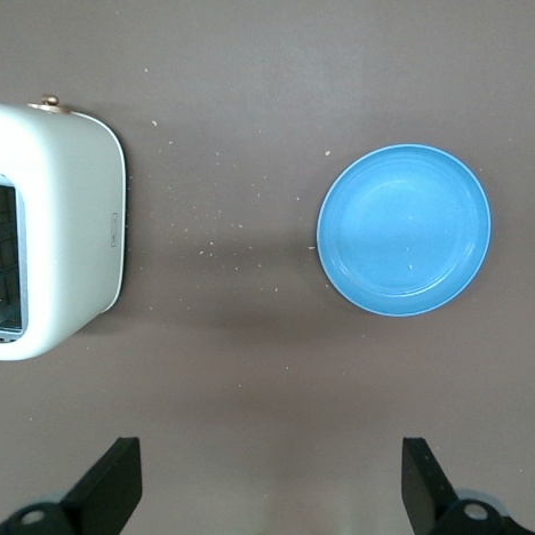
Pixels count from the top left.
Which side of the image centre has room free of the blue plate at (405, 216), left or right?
Left

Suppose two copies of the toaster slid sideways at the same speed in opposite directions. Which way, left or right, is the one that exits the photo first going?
Left

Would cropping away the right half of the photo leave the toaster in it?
Yes

